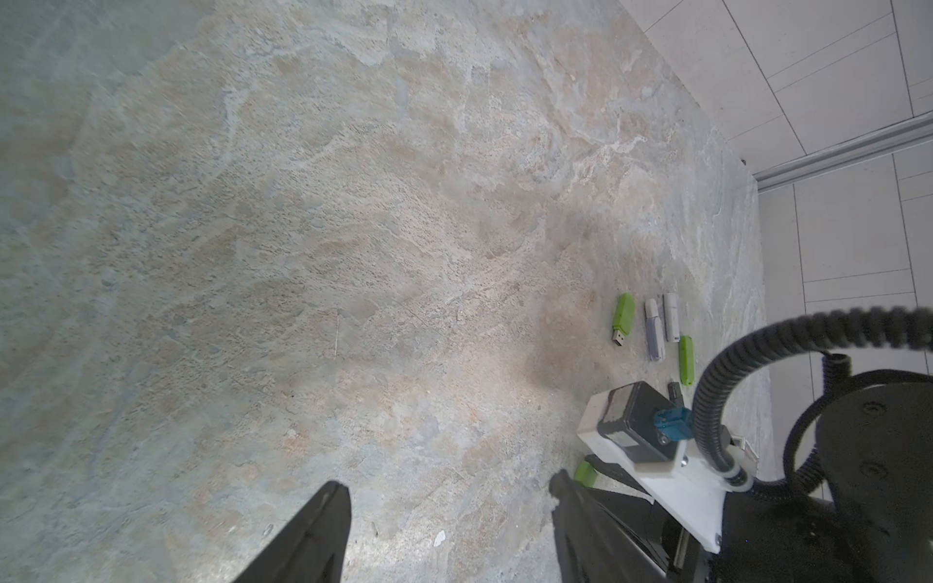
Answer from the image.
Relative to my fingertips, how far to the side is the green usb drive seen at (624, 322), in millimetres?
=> 173mm right
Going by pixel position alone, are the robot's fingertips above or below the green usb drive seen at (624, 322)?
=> Below
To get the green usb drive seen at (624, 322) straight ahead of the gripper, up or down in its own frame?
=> Down
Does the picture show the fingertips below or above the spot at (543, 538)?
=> Above
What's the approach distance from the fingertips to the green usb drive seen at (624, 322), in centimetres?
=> About 22.3cm
